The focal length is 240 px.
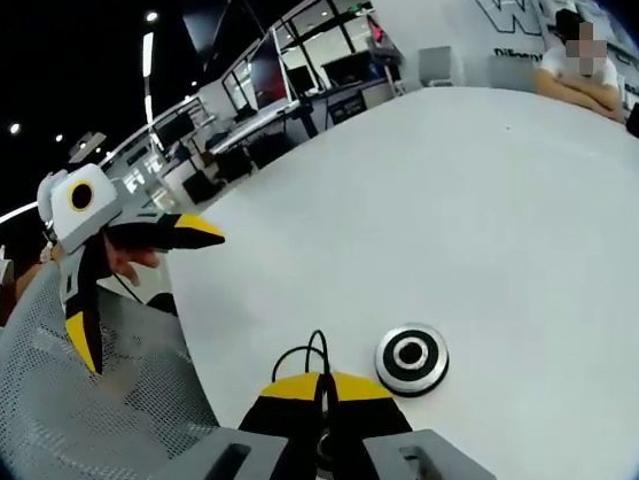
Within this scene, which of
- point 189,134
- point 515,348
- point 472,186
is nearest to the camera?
point 515,348

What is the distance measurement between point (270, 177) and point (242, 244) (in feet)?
0.746

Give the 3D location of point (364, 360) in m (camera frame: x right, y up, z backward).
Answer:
(0.029, -0.078, -0.143)

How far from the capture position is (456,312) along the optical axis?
0.142 metres

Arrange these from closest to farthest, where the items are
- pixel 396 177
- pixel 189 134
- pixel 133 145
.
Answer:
pixel 396 177 → pixel 189 134 → pixel 133 145

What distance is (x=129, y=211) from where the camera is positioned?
7.51 inches

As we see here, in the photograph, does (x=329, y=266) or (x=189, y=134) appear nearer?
(x=329, y=266)

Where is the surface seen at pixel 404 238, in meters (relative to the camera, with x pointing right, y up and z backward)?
(0.079, 0.002, -0.216)

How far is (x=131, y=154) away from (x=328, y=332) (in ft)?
17.260

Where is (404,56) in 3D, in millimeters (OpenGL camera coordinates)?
(778, 1746, -1714)

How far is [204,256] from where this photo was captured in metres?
0.338

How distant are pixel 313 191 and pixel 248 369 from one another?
0.882 feet

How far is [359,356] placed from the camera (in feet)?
0.479

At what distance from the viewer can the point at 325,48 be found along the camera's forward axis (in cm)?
280.0

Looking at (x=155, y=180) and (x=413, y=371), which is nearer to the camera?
(x=413, y=371)

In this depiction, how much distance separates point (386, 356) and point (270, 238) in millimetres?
218

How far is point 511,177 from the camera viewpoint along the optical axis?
224mm

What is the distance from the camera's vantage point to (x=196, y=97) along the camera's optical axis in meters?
3.878

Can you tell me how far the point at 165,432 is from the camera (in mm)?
116

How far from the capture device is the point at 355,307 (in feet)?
0.587

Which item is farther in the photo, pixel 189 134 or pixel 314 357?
pixel 189 134

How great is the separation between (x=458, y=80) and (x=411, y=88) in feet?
1.665

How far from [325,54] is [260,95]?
3146 millimetres
